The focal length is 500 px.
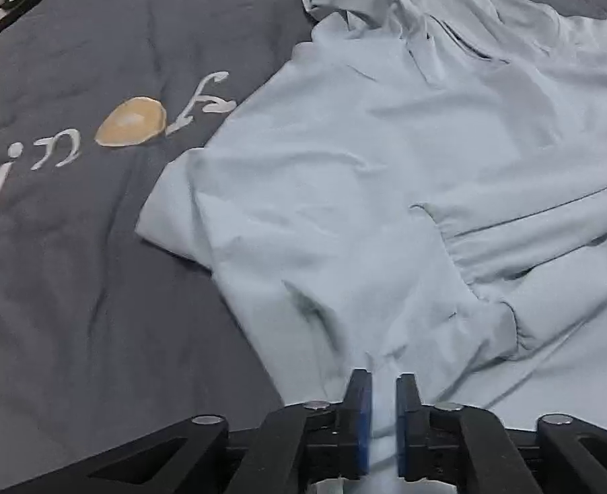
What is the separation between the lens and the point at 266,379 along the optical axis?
0.222 m

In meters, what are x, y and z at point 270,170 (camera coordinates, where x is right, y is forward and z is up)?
(-0.019, 0.281, 0.043)

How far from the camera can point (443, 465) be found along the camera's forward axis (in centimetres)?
9.8

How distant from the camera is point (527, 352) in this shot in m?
0.208

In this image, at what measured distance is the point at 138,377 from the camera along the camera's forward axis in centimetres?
23.0

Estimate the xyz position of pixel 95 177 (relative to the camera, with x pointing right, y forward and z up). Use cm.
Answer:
(-14.1, 31.7, 4.6)

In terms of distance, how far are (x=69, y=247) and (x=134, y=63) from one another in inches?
8.37

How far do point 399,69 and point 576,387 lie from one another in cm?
25.2

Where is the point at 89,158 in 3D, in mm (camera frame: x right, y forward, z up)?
(-153, 332, 62)

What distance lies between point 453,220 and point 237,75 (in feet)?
0.712

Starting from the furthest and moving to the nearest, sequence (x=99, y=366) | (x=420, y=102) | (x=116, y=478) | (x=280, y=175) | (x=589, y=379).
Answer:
(x=420, y=102), (x=280, y=175), (x=99, y=366), (x=589, y=379), (x=116, y=478)

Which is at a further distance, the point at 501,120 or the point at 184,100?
the point at 184,100

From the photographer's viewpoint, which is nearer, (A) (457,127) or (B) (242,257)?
(B) (242,257)

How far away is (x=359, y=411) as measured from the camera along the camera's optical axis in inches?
4.57

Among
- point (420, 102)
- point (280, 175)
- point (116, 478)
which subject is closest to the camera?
point (116, 478)

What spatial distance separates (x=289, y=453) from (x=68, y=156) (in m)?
0.318

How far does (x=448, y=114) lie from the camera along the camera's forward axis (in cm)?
31.7

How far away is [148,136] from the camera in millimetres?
341

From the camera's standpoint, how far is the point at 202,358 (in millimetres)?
233

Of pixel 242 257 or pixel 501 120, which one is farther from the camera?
pixel 501 120

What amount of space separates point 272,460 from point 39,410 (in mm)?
194

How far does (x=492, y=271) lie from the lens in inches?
9.34

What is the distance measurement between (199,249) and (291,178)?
0.064 meters
